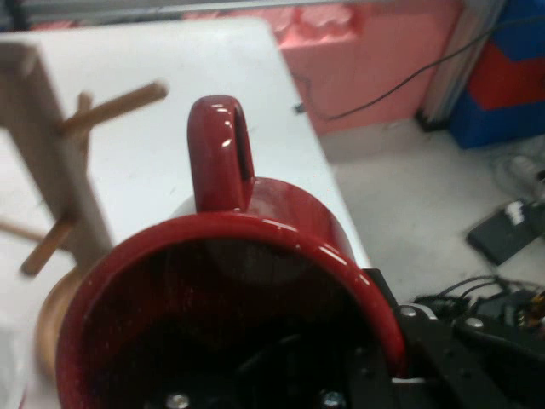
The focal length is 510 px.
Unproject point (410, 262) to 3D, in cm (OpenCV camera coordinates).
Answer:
(33.1, 14.0, 124.1)

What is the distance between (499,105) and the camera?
1350 millimetres

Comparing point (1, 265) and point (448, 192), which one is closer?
point (1, 265)

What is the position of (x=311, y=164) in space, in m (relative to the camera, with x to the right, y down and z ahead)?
(0.046, -0.047, 0.622)

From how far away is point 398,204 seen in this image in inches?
52.89

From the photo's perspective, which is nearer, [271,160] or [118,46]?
[271,160]

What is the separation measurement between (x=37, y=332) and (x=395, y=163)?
114.0cm

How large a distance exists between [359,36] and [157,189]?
2.678 feet

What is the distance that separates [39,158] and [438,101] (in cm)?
132.6

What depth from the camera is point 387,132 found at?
1500 mm

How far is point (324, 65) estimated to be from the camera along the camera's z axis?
49.62 inches

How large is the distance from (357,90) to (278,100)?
734 millimetres

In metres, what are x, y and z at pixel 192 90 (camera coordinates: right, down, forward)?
(-0.107, -0.150, 0.682)

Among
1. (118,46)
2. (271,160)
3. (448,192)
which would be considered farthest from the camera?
(448,192)

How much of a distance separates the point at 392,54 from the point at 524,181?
510mm

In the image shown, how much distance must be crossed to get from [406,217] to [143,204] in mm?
895

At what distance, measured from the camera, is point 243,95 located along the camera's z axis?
2.248ft

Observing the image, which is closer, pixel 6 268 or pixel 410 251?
pixel 6 268

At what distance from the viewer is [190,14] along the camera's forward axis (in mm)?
987

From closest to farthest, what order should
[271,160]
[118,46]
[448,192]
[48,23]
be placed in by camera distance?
[271,160] → [118,46] → [48,23] → [448,192]

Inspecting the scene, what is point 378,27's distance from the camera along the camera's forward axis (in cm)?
121.5

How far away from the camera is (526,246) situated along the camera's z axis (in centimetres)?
128.9

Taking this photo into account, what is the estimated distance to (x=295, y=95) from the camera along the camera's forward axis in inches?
27.44
